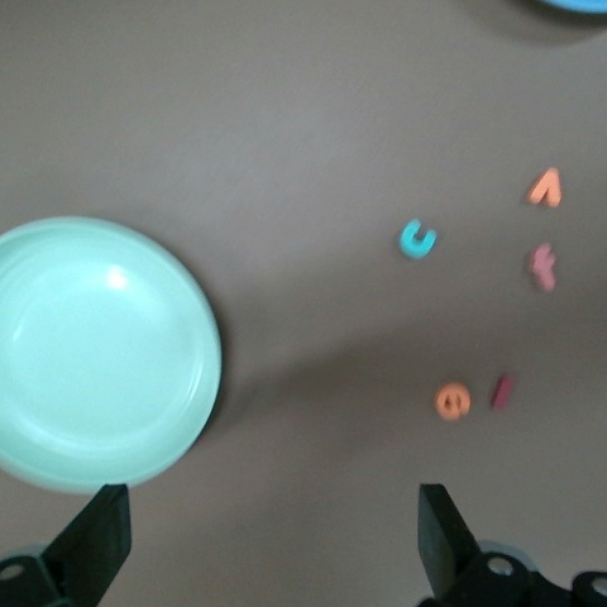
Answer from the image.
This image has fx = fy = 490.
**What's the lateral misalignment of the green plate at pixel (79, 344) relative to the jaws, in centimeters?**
left by 15.9 centimeters

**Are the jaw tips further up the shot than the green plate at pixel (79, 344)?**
no

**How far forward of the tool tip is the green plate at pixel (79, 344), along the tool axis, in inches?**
7.9 inches

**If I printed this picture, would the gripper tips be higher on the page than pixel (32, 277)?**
no

